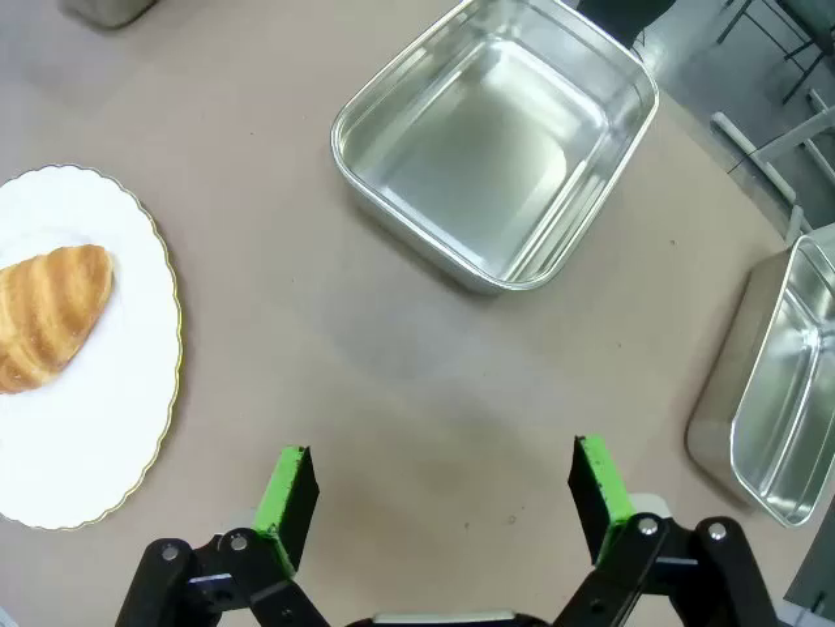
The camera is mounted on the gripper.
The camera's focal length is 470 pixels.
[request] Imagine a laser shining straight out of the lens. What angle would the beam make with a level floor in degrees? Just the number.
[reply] 79
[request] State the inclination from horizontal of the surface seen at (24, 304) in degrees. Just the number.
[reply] 18
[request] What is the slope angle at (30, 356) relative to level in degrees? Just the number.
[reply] 40
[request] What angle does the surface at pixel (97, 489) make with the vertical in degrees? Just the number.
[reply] 81
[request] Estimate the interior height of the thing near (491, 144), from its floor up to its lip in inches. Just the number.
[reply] 2.1
